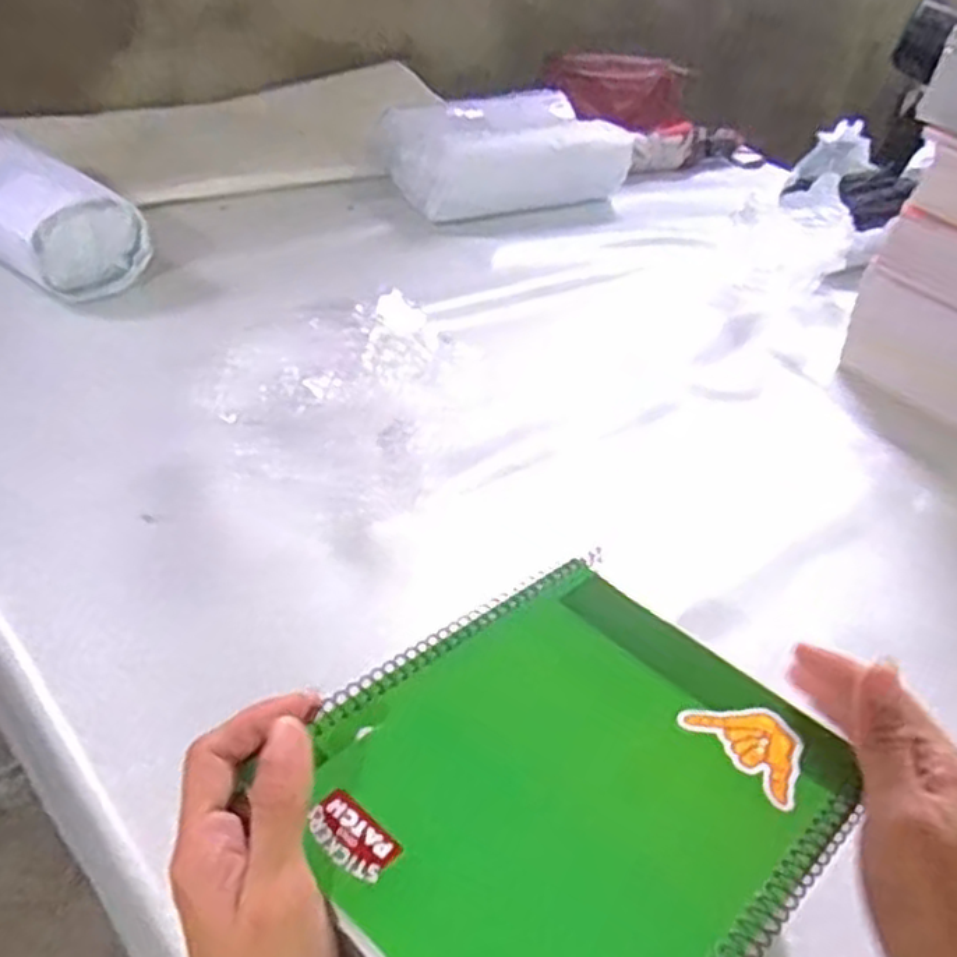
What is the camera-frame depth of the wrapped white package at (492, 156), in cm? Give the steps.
Opposite edges: (386, 169), (636, 135)
True size across the view: about 31.7 cm
Apparent size = sqrt((636 - 386)^2 + (169 - 135)^2) = 252 px
Focal length: about 930 px
Depth = focal length * true size / apparent size = 930 * 31.7 / 252 = 117.0 cm
